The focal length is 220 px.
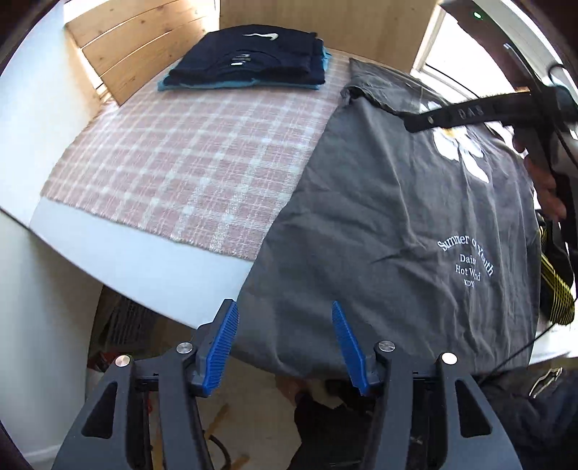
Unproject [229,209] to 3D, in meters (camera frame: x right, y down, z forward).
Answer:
(-0.059, -0.036, 0.222)

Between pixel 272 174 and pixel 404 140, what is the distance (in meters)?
0.187

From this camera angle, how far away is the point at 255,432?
0.835 m

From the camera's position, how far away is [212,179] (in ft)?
0.772

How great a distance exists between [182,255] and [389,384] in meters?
0.205

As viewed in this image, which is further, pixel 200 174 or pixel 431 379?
pixel 200 174

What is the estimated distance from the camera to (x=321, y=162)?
0.233 meters

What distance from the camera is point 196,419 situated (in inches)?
1.93

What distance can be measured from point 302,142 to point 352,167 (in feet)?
0.247

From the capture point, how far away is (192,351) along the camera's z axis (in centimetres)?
7.4

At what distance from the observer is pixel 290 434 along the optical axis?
0.850 metres

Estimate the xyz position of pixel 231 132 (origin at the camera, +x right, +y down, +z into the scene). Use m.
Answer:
(-0.073, -0.150, 0.264)

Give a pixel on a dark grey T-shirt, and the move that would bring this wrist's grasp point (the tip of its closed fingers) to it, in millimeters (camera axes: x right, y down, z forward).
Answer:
(379, 217), offset (93, -63, 77)

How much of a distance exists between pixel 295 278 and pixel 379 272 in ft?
0.251

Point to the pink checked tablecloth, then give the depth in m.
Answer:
(188, 156), 0.249 m

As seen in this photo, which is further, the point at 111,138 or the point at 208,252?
the point at 111,138

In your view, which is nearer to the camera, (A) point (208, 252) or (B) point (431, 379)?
(B) point (431, 379)

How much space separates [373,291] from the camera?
0.181 meters

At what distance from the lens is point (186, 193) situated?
9.00 inches
